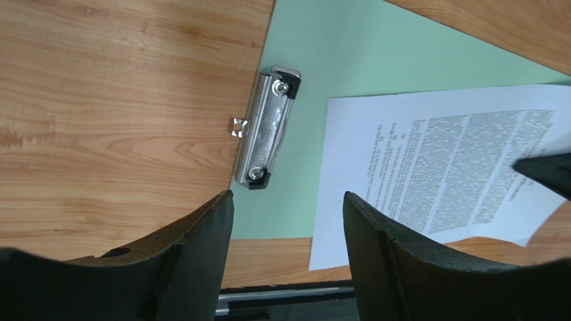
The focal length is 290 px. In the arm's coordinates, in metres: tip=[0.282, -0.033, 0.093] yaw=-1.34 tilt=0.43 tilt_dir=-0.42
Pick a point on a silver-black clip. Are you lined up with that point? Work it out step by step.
Silver-black clip: at (260, 133)
Going straight down, the gripper lands at: (259, 131)
Gap right in the picture ~ 0.001 m
Gap up in the picture ~ -0.002 m
Picture right, in the arm's axes = (cos(yaw), sin(yaw)) = (cos(-1.34), sin(-1.34)) = (0.229, -0.973)
Picture up, in the arm's axes = (-sin(yaw), cos(yaw)) = (0.973, 0.229)
Move = gap right * picture right + gap up * picture up = 0.001 * (0.229, -0.973) + (-0.002) * (0.973, 0.229) = (-0.002, -0.001) m
Target = tip + move = (0.282, -0.033) + (-0.002, -0.001) = (0.280, -0.034) m
Length of the move = sqrt((-0.002)**2 + (-0.001)**2) = 0.002 m
Lined up (within 0.02 m)? 0.002 < 0.02, so yes
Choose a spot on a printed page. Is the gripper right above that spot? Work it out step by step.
Printed page: at (423, 148)
Going straight down, the gripper lands at: (259, 131)
Gap right in the picture ~ 0.160 m
Gap up in the picture ~ -0.039 m
Picture right, in the arm's axes = (cos(yaw), sin(yaw)) = (cos(-1.34), sin(-1.34)) = (0.229, -0.973)
Picture up, in the arm's axes = (-sin(yaw), cos(yaw)) = (0.973, 0.229)
Move = gap right * picture right + gap up * picture up = 0.160 * (0.229, -0.973) + (-0.039) * (0.973, 0.229) = (-0.001, -0.165) m
Target = tip + move = (0.282, -0.033) + (-0.001, -0.165) = (0.281, -0.198) m
Length of the move = sqrt((-0.001)**2 + (-0.165)**2) = 0.165 m
Lined up (within 0.02 m)? 0.165 >= 0.02, so no
